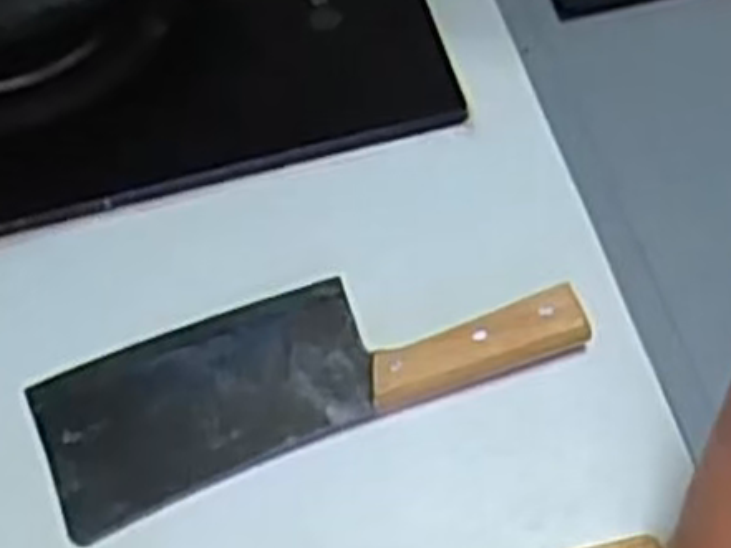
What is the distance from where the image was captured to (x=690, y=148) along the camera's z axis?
1857mm

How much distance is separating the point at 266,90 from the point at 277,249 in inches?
5.21

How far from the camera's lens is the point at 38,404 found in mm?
644

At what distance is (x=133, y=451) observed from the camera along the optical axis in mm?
625

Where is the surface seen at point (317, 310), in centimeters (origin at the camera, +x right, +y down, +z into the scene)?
(-2.5, 1.9, 65.4)

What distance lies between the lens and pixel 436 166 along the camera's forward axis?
0.711m

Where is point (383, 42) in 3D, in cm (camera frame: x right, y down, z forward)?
(1.1, -14.2, 75.3)

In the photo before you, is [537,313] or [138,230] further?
[138,230]

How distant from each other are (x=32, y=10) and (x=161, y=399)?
0.202 m

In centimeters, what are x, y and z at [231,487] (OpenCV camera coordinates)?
(-6.5, 10.3, 61.3)

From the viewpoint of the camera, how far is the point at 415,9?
765mm

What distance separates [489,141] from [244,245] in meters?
0.155

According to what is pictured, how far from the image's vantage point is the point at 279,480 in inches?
24.23

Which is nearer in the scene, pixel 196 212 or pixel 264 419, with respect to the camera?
pixel 264 419

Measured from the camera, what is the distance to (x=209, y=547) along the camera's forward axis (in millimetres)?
609

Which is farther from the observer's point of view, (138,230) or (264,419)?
(138,230)

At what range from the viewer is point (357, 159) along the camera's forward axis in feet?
2.319

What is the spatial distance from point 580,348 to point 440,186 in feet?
0.431

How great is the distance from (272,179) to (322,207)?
1.32 inches

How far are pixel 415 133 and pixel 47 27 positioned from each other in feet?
0.697

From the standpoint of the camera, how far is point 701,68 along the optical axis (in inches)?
71.28
